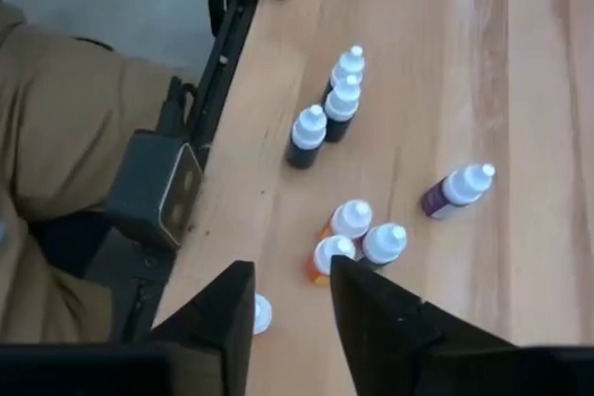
Tell me the along-axis distance from the gripper's tips to the white-capped bottle near (466,183).

3.1 in

Quick one: fingertip distance to the orange bottle near (336,245)?

2.3 in

The white-capped bottle near (466,183), left or right of the fingertips, and how much?

right 3.6 in

In the gripper's own coordinates, how far up or down is the white-capped bottle near (466,183) from its approach axis?

up 0.1 in

